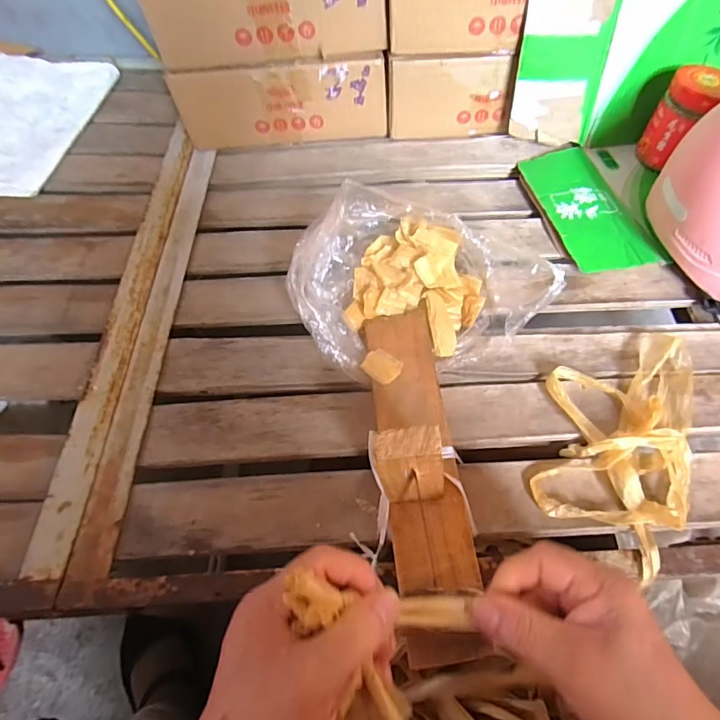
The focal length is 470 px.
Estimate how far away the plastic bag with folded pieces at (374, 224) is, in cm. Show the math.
Opposite edges: (303, 235), (516, 334)
Physical size ~ 22.8 cm
Apparent size = sqrt((516 - 303)**2 + (334 - 235)**2) = 235 px
Depth = focal length * physical size / apparent size = 470 * 22.8 / 235 = 45.6 cm
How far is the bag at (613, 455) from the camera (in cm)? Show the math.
Opposite edges: (655, 333), (642, 585)
Physical size ~ 21.7 cm
Apparent size = sqrt((655 - 642)**2 + (585 - 333)**2) = 252 px
Depth = focal length * physical size / apparent size = 470 * 21.7 / 252 = 40.5 cm
